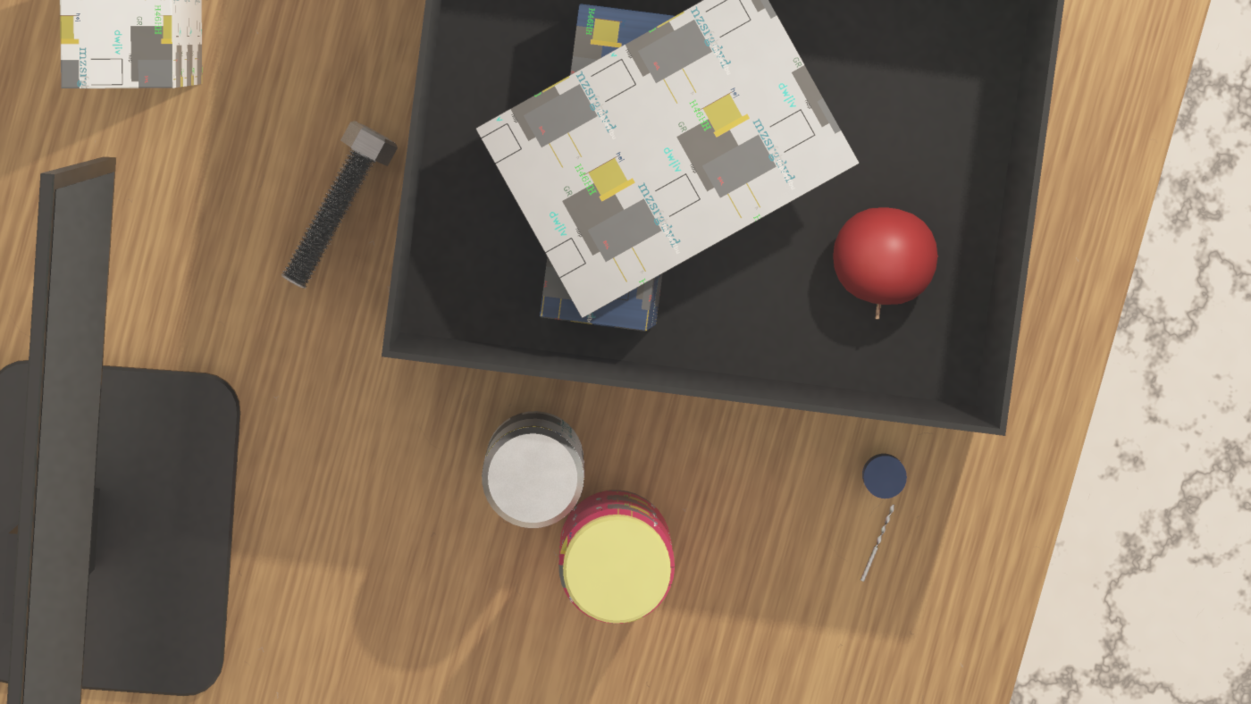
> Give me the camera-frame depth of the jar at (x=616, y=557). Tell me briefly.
Its depth is about 2.70 m.
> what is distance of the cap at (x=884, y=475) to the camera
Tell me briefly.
Roughly 2.82 m.
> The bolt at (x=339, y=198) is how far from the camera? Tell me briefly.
Approximately 2.80 m.
